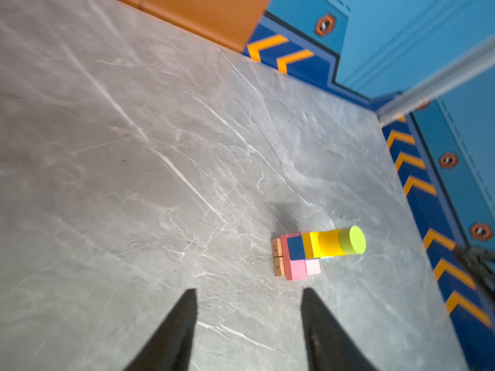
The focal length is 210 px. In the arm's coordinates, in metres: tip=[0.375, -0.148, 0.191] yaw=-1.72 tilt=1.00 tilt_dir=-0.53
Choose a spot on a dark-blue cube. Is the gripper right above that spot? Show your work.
Dark-blue cube: at (295, 241)
Going straight down, the gripper lands at: (166, 292)
Gap right in the picture: about 0.155 m
Gap up in the picture: about 0.058 m
Picture right, in the arm's axes = (cos(yaw), sin(yaw)) = (cos(-1.72), sin(-1.72)) = (-0.149, -0.989)
Picture up, in the arm's axes = (-sin(yaw), cos(yaw)) = (0.989, -0.149)
Move = gap right * picture right + gap up * picture up = 0.155 * (-0.149, -0.989) + 0.058 * (0.989, -0.149) = (0.034, -0.162) m
Target = tip + move = (0.375, -0.148) + (0.034, -0.162) = (0.409, -0.310) m
Distance to move = sqrt(0.034^2 + (-0.162)^2) = 0.166 m
Lined up (within 0.02 m)? 0.166 >= 0.02, so no
